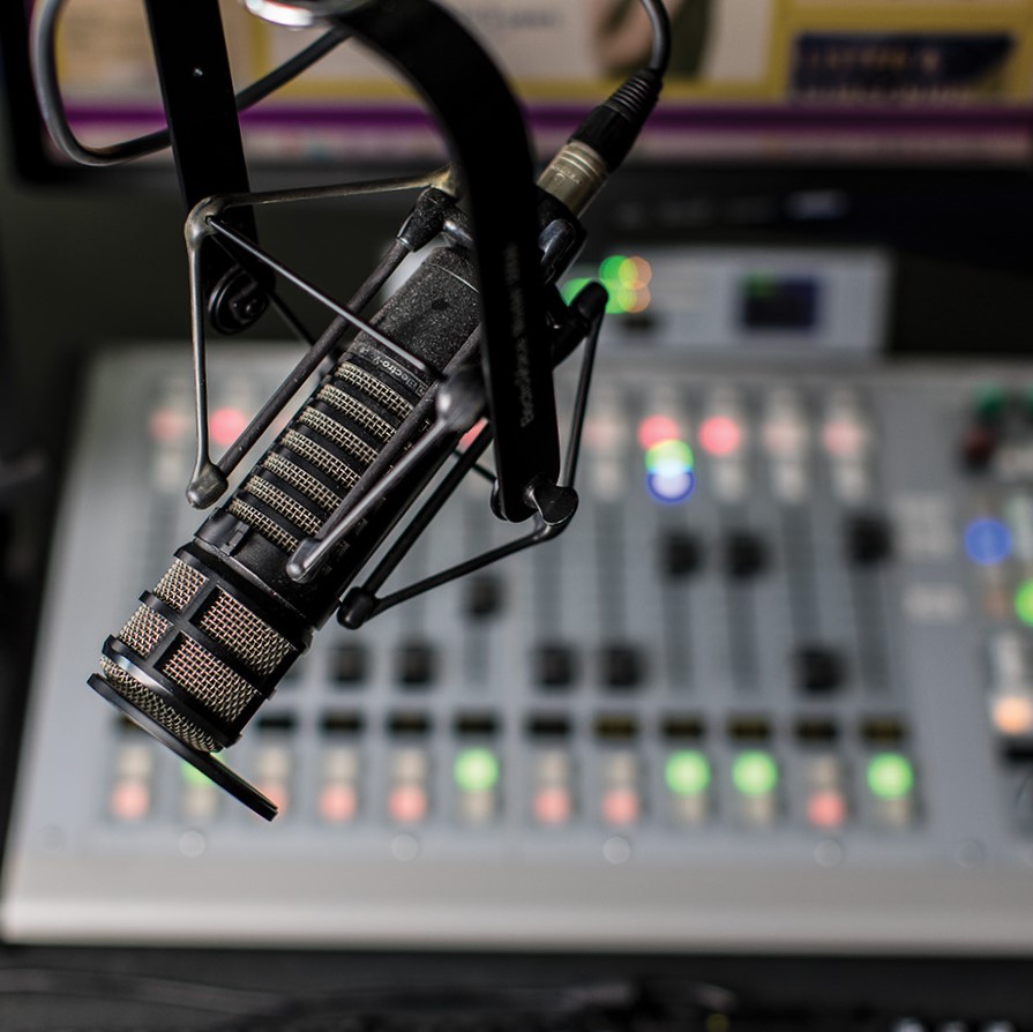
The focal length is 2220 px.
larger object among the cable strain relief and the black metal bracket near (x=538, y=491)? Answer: black metal bracket
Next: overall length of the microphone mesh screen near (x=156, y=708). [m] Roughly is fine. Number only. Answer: 0.05
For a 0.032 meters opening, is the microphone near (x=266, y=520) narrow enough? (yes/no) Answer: no
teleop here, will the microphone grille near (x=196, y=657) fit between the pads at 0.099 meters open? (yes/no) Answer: yes
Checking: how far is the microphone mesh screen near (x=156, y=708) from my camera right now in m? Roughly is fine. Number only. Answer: 0.74
